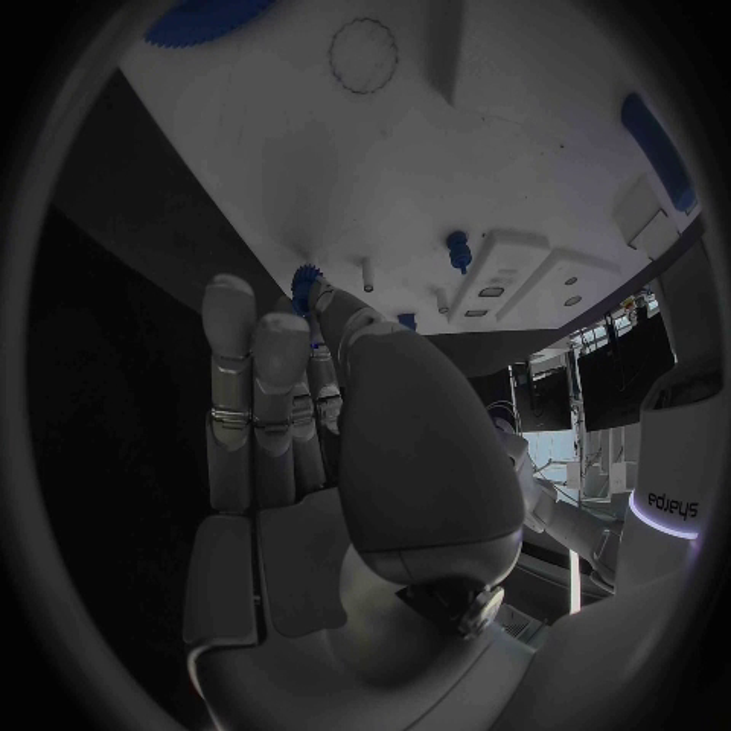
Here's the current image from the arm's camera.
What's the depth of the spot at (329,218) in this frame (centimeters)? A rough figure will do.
About 10 cm
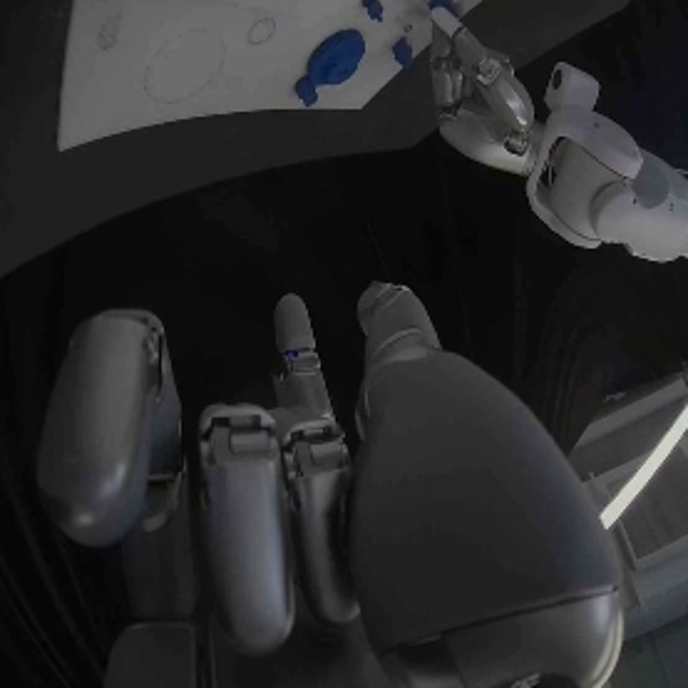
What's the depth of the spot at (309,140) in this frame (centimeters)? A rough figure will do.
About 46 cm
